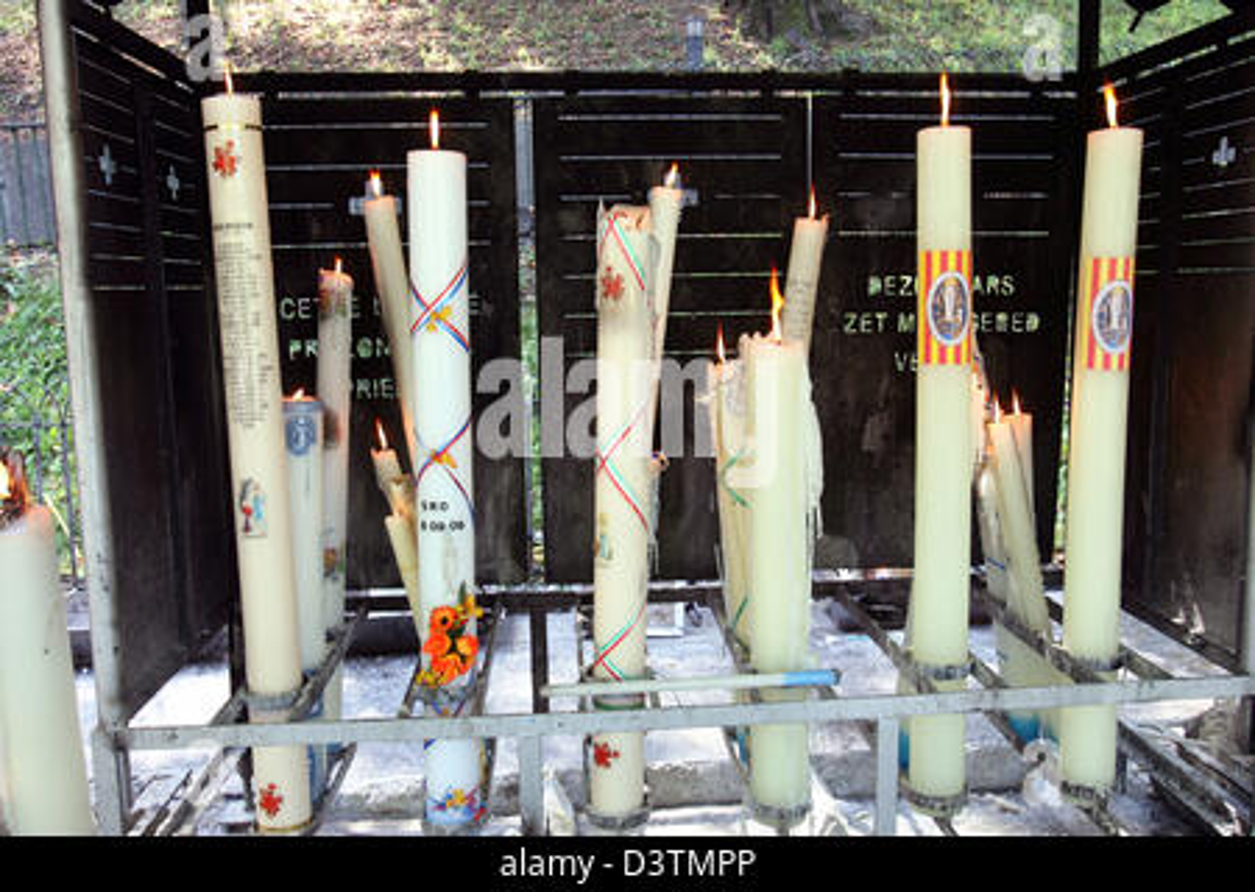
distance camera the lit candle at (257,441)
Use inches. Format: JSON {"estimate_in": 74}
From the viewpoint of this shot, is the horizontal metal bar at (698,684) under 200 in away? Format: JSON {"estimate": true}
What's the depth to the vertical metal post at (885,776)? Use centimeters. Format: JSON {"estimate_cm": 192}
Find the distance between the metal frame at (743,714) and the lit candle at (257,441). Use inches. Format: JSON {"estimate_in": 28}
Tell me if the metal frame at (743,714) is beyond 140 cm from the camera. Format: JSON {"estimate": true}
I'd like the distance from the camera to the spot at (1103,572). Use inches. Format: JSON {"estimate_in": 78}
